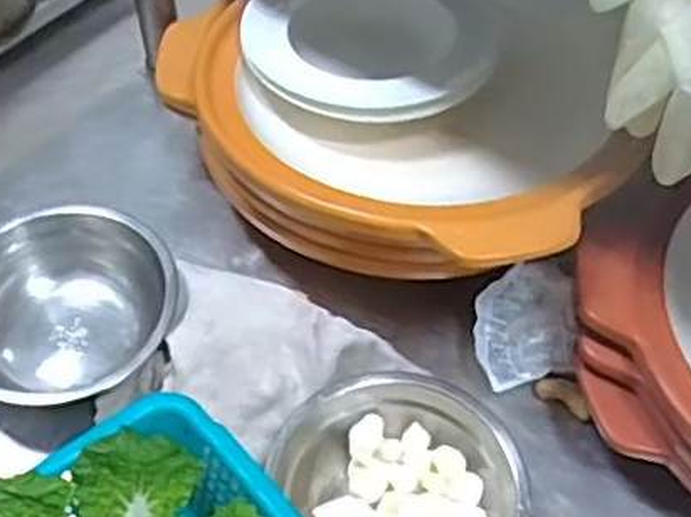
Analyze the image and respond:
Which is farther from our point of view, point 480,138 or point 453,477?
point 480,138

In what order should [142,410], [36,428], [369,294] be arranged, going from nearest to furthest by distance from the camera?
[142,410] → [36,428] → [369,294]

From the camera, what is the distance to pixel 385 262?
2.504 feet

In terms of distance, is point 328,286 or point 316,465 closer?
point 316,465

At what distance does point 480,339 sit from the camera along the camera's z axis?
72.7 cm

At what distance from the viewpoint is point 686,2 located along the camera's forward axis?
0.51 metres

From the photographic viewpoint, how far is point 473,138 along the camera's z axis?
75.7cm

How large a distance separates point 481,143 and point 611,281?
0.17m

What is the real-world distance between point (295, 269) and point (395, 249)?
99mm

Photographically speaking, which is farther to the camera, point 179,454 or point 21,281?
point 21,281

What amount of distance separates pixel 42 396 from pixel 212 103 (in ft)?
0.83

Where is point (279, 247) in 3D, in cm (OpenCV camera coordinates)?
(-5.5, -0.9, 79.2)

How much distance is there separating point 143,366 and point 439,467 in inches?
8.96

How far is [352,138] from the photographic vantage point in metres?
0.75

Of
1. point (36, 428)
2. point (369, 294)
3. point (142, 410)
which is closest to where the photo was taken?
point (142, 410)

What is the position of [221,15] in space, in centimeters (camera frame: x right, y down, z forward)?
(-10.5, -20.6, 80.0)

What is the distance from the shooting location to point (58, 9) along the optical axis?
2.20m

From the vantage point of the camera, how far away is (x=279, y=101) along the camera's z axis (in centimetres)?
75.6

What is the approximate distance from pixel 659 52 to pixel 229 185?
1.243 feet

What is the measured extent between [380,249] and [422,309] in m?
0.07

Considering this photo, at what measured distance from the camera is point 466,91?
2.491 feet

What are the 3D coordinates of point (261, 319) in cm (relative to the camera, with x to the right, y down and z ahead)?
(-6.5, 4.7, 72.4)

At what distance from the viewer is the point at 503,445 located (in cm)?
63.1
